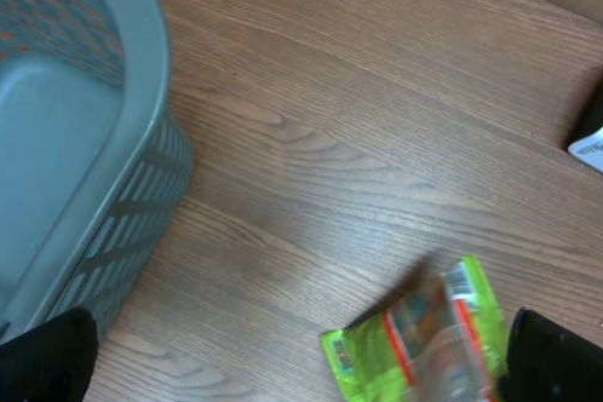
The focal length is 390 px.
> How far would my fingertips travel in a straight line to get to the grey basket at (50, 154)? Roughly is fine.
Roughly 44 cm
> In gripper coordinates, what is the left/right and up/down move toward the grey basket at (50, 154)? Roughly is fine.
28 cm to the left, 8 cm down
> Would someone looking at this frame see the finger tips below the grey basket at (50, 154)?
Yes
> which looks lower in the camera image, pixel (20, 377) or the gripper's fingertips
Pixel (20, 377)
